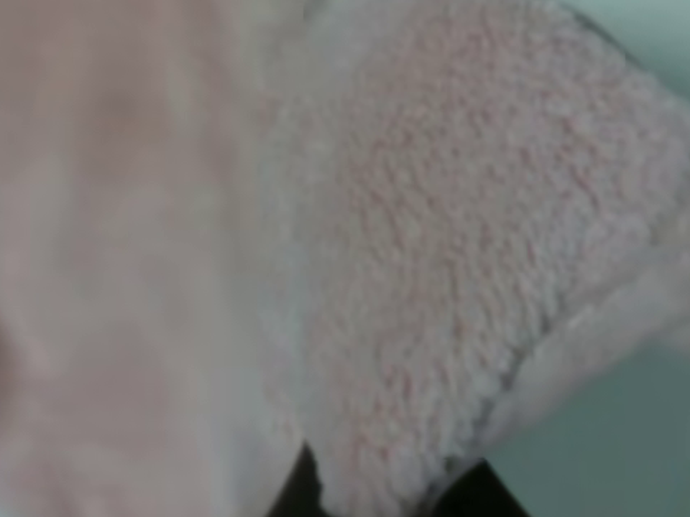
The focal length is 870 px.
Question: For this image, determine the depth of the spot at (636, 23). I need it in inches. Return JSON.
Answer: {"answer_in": 9.6}

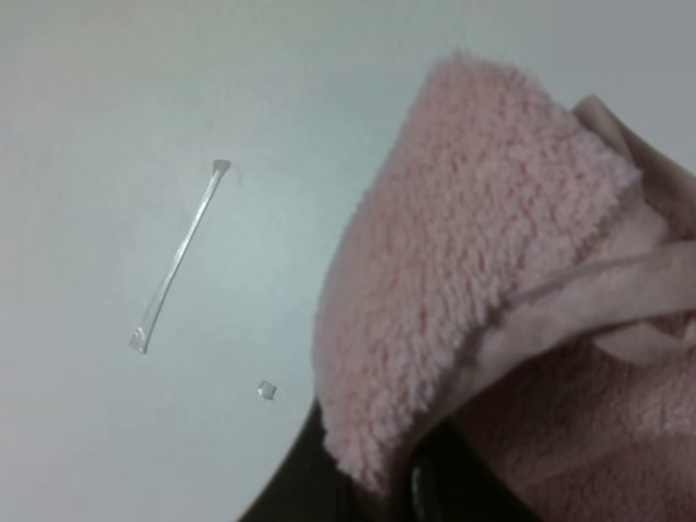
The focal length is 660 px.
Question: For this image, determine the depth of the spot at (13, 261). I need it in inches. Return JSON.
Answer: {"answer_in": 11.2}

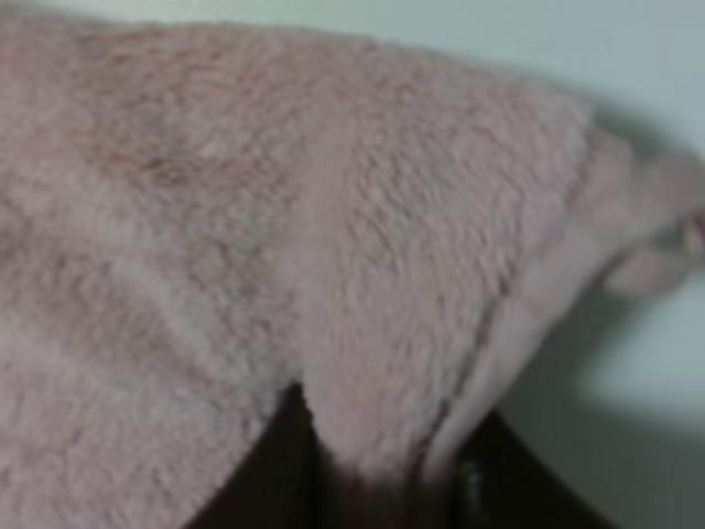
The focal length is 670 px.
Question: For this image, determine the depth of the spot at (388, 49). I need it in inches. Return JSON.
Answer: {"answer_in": 4.2}

